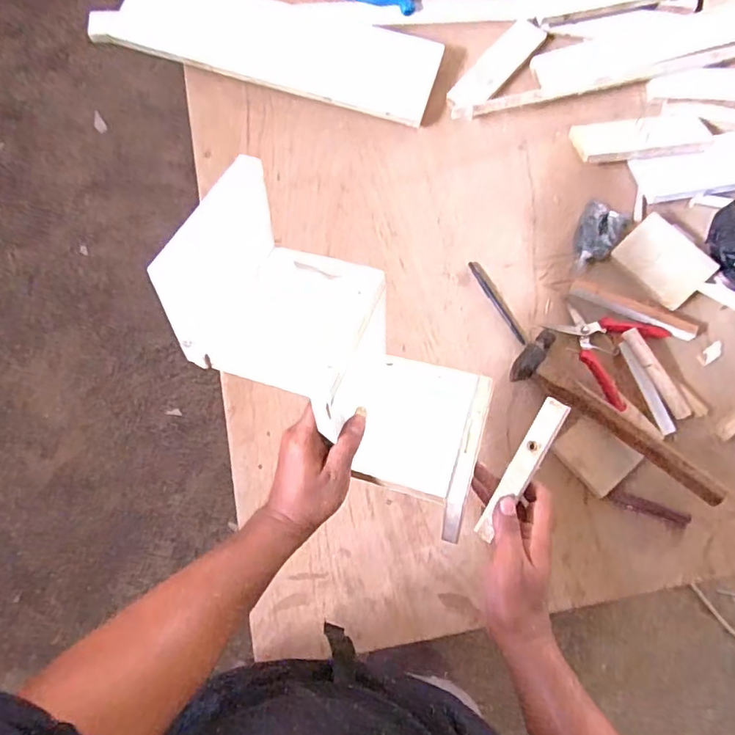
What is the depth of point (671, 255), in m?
0.788
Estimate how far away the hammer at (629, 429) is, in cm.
72.4
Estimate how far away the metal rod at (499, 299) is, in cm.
78.9
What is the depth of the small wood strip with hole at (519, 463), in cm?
47.9
